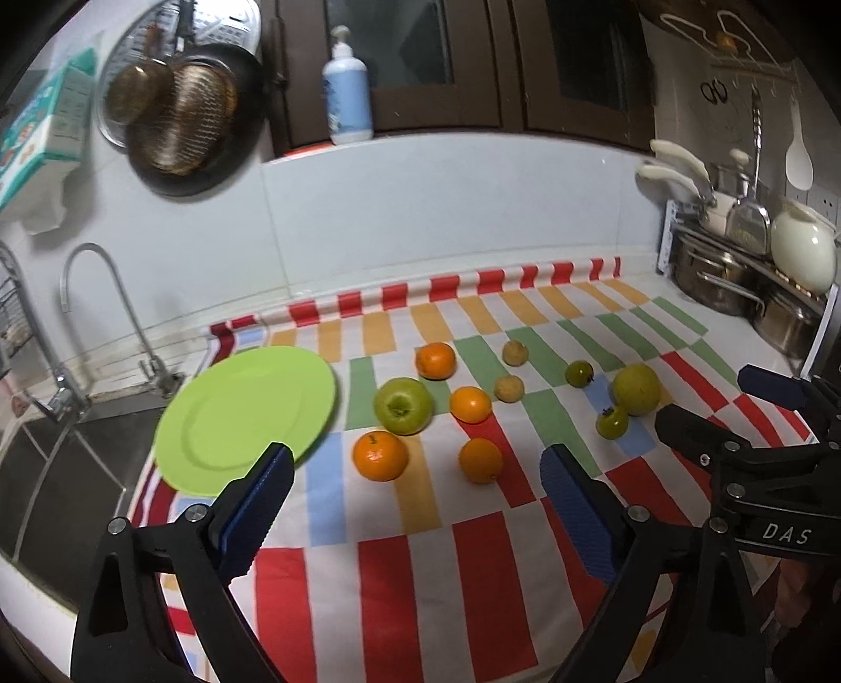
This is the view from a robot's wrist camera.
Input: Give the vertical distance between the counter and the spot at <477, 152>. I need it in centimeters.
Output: Roughly 21.8 cm.
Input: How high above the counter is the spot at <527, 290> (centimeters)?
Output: Roughly 0.0 cm.
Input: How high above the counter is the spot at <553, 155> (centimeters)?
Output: Roughly 21.7 cm.
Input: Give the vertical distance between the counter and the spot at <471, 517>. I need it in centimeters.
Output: Roughly 0.0 cm.
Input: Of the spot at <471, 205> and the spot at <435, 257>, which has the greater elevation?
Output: The spot at <471, 205>.
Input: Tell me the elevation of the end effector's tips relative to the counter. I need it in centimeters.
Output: Roughly 11.2 cm.
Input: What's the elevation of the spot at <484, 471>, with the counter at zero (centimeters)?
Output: Roughly 1.8 cm.
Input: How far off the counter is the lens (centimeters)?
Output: Roughly 21.6 cm.
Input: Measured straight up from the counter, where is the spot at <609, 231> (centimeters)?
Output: Roughly 8.6 cm.
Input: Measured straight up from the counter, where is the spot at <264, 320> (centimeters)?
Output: Roughly 2.6 cm.
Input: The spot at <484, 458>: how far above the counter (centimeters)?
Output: Roughly 2.4 cm.
